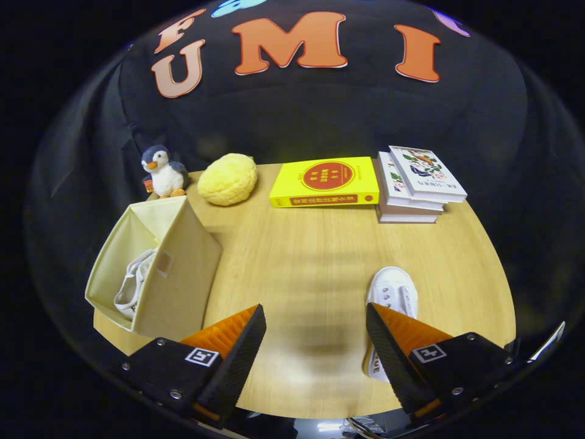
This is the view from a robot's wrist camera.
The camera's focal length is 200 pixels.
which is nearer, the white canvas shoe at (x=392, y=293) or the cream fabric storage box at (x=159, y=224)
white canvas shoe
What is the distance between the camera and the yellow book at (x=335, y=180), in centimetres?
46.4
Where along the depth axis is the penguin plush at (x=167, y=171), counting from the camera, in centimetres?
50.1
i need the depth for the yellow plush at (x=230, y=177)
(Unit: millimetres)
445
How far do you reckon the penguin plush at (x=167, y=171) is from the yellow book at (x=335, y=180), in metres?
0.535
